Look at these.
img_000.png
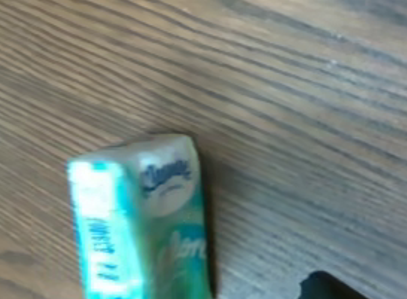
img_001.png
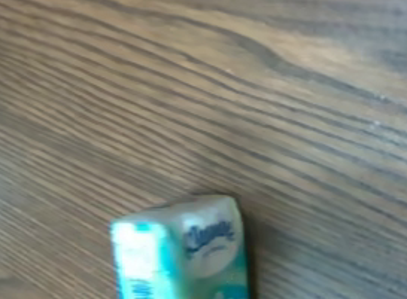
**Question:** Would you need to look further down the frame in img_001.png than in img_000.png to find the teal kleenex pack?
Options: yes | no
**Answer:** yes

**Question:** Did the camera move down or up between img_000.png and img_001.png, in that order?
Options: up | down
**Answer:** up

